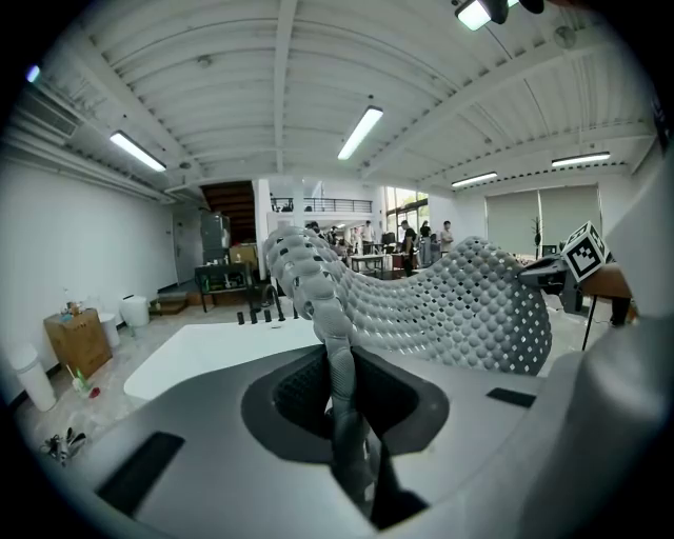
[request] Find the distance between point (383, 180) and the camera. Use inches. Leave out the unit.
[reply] 141.4
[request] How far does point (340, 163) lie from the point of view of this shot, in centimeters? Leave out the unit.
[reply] 303.6
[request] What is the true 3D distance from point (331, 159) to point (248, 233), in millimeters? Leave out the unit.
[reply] 2905
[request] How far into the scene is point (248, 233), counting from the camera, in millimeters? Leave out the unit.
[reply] 4008
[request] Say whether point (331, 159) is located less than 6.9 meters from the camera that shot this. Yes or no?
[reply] yes
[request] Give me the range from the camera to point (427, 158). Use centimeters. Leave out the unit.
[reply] 263.2
